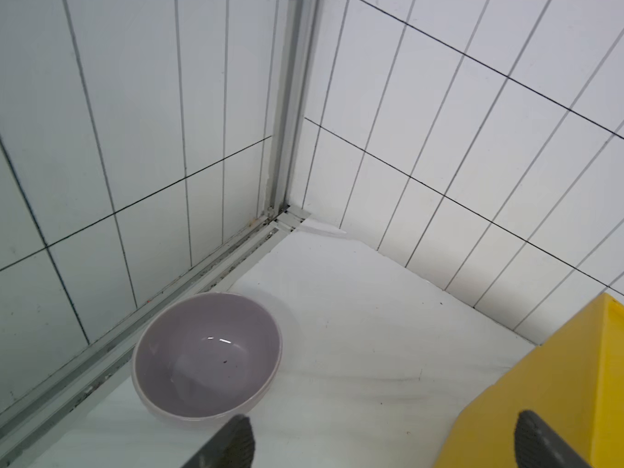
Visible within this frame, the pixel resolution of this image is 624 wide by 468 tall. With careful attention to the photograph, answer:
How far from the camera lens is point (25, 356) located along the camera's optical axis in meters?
0.324

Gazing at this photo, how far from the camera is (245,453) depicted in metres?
0.095

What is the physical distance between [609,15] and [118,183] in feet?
1.634

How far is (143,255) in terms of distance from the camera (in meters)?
0.392

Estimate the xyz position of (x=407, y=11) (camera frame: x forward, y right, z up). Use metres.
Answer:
(0.359, 0.114, 0.244)

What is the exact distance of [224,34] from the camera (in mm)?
349

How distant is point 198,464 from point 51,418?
0.330m

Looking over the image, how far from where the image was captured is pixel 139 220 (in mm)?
369

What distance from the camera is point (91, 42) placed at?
0.841 feet

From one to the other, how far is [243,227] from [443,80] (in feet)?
1.173

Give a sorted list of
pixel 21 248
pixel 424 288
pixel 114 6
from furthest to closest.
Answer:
pixel 424 288
pixel 21 248
pixel 114 6

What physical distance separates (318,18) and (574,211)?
40.6 centimetres

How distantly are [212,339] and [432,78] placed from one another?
38.0cm

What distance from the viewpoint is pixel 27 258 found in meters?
0.291

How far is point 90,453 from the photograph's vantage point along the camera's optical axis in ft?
0.914

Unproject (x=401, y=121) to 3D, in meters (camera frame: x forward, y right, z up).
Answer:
(0.416, 0.126, 0.145)

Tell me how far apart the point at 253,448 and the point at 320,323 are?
290mm

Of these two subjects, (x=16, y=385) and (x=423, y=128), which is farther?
(x=423, y=128)

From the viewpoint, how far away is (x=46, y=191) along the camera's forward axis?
278 mm

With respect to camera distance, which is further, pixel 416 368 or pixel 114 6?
pixel 416 368

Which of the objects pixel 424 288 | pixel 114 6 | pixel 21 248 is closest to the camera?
pixel 114 6

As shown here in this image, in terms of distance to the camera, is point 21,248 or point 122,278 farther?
point 122,278

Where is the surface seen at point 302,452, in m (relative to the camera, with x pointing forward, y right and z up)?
(0.289, -0.007, -0.191)
